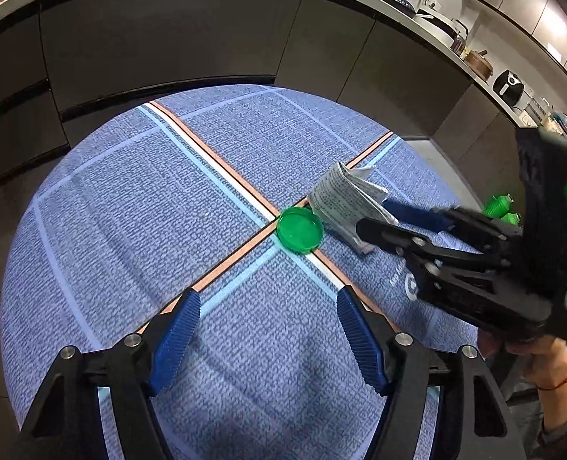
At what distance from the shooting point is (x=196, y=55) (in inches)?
19.88

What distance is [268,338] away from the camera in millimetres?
148

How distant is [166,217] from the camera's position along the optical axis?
0.558 ft

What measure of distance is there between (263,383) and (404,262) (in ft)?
0.549

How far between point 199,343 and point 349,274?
0.125m

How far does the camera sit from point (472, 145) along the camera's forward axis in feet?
4.833

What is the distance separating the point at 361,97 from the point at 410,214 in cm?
104.8

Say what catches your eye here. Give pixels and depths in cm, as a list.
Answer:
- folded printed paper (347, 203): 18.1 cm
- blue tablecloth (126, 203): 16.5 cm
- green round lid (300, 229): 19.8 cm

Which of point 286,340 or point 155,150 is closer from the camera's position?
point 286,340

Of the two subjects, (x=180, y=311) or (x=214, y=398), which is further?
(x=214, y=398)

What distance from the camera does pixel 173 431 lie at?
3.86 inches

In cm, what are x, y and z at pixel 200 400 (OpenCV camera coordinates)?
(-4.9, 10.3, 11.5)

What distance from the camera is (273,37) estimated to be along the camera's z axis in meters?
0.562

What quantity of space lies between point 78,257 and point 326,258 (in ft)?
0.632

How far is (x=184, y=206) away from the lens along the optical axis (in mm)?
180

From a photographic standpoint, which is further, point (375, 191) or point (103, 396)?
point (375, 191)

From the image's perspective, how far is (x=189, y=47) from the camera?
18.57 inches

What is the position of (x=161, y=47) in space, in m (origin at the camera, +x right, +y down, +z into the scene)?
(-0.300, -0.465, 0.430)
